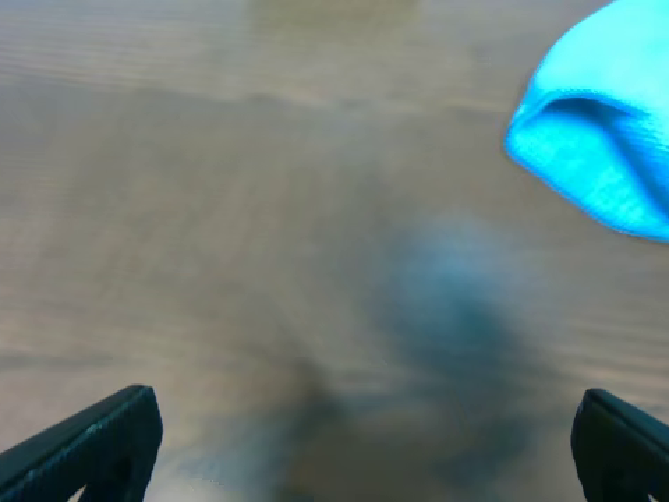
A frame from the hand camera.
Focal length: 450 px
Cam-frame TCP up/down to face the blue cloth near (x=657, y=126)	Up
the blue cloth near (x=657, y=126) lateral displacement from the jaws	Right: 0.165m
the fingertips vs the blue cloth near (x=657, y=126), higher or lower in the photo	Lower
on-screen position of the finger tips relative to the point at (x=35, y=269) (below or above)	Below
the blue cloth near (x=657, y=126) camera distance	0.251m
